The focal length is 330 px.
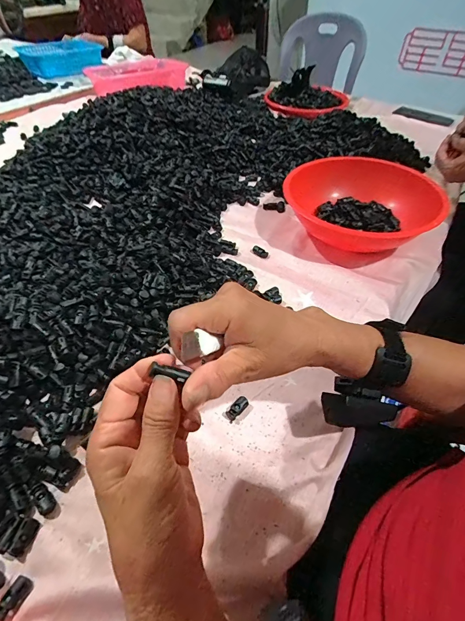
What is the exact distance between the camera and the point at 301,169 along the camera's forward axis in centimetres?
57.2

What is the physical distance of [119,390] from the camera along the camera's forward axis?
0.22 meters

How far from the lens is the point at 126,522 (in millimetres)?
177

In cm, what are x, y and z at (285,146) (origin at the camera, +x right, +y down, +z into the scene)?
(11.6, -35.7, 71.5)

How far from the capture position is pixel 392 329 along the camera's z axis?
30.1 cm

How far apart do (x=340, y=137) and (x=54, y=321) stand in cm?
63.0

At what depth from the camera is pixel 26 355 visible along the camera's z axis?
360mm

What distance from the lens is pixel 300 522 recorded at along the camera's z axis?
297 mm

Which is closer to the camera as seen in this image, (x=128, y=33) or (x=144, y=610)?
(x=144, y=610)

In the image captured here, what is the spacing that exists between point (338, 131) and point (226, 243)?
36.3 cm

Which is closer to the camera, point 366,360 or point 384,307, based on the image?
point 366,360

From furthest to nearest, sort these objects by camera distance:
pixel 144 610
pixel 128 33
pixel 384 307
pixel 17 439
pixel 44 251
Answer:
pixel 128 33, pixel 44 251, pixel 384 307, pixel 17 439, pixel 144 610

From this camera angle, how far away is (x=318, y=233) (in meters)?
0.51

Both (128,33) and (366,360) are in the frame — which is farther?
(128,33)

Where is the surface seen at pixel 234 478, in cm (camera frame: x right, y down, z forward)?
(0.2, 15.9, 30.8)

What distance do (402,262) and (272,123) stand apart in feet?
1.79

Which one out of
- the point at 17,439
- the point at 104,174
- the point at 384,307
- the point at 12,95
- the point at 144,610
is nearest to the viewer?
the point at 144,610

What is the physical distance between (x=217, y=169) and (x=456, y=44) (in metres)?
1.56

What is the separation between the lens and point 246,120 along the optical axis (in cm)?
86.1

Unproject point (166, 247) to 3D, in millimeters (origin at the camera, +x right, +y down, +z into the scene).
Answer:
(-101, -97, 499)

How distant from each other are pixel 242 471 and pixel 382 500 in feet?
0.43

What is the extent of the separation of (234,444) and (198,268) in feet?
0.82

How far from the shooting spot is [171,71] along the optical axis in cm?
102.5
